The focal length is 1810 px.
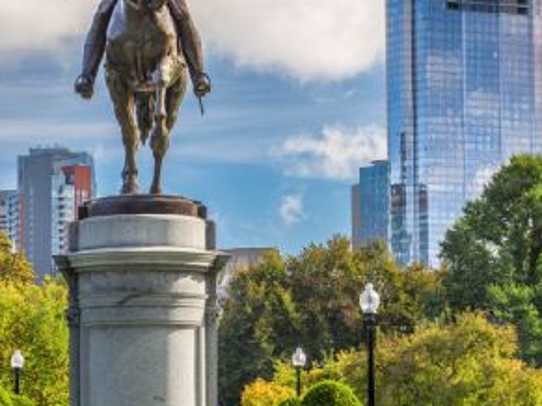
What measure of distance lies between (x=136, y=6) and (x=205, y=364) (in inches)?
158

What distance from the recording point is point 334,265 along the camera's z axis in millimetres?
74370

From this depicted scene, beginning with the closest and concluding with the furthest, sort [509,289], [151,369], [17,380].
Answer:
[151,369], [17,380], [509,289]

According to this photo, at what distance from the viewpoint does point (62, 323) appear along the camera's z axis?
42324 mm

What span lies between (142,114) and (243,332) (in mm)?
53812

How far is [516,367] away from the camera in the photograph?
4228 cm

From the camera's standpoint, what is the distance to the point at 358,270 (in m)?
73.2

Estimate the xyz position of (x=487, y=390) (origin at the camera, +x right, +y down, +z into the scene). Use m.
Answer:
(4.95, 4.30, 42.03)

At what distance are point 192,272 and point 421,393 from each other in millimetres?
24050

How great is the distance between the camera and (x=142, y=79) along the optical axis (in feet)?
66.6

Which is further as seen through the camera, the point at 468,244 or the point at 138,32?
the point at 468,244

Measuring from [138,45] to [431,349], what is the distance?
78.1 ft

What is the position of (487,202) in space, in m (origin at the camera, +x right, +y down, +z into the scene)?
(7.65, -0.03, 65.05)

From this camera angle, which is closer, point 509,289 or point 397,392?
point 397,392

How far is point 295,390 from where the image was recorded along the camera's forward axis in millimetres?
49606

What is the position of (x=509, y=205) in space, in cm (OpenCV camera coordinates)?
(834, 10, 6429)

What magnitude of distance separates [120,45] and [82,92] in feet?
2.47

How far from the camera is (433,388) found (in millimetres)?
42415

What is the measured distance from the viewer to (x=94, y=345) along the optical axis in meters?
18.9

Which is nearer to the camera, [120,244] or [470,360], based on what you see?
[120,244]

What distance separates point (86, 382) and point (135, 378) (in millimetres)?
551

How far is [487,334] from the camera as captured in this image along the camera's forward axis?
142 ft

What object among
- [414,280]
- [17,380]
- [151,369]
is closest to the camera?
[151,369]
